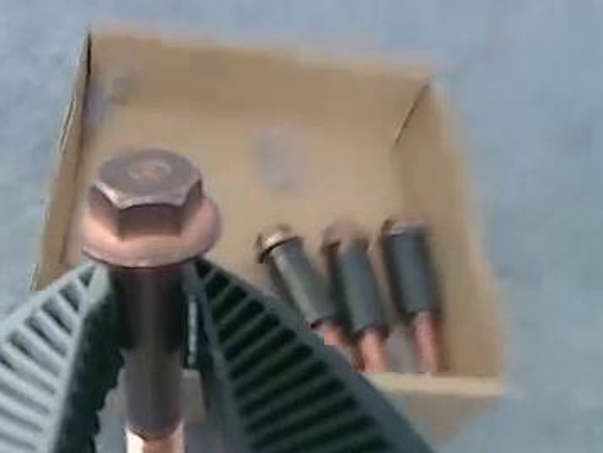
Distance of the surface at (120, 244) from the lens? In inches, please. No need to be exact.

4 in

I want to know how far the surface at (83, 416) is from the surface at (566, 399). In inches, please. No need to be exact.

10 in

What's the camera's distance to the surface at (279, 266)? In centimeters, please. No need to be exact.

30 cm

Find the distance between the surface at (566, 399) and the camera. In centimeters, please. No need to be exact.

31 cm

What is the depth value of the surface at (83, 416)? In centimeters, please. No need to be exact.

10 cm

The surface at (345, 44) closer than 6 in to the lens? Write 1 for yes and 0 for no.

0

